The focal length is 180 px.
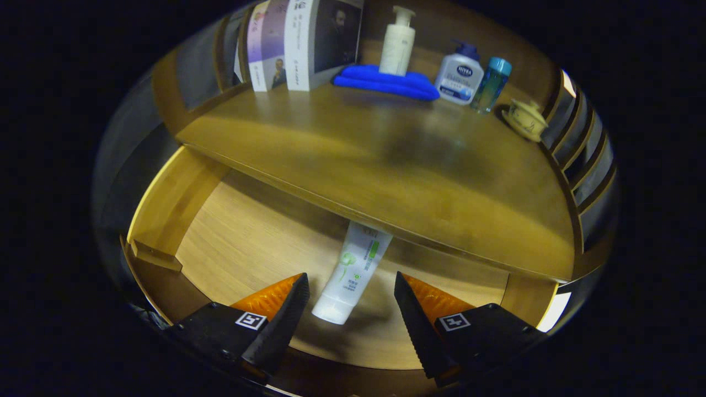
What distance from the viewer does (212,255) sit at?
178mm

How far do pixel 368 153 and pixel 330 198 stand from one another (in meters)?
0.05

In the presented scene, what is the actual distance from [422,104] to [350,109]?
9.4cm

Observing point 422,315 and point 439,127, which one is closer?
point 422,315

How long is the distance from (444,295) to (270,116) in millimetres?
228

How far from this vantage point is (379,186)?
0.11 meters

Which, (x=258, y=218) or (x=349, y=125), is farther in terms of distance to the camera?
(x=258, y=218)

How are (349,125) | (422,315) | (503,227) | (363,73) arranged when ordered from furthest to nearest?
(363,73) → (349,125) → (503,227) → (422,315)

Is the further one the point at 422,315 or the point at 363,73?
the point at 363,73

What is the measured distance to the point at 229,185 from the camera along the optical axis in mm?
232

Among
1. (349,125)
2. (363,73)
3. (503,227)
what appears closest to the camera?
(503,227)

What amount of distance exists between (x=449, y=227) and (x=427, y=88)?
20.0 centimetres

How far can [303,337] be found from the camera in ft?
0.47

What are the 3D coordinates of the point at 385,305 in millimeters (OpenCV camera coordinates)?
(32, 126, 170)

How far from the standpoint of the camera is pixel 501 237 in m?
0.09

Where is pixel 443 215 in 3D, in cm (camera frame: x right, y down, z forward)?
(5.1, 0.7, 9.8)

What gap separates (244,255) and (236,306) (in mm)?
133

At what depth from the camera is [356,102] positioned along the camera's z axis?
0.16 m

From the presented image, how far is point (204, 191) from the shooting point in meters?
0.20

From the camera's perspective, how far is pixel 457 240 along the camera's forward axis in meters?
0.09

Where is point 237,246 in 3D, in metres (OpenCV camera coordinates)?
(-0.153, 0.059, 0.191)

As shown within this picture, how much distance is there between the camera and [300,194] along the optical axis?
0.344 feet

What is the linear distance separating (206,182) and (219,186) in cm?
2.9
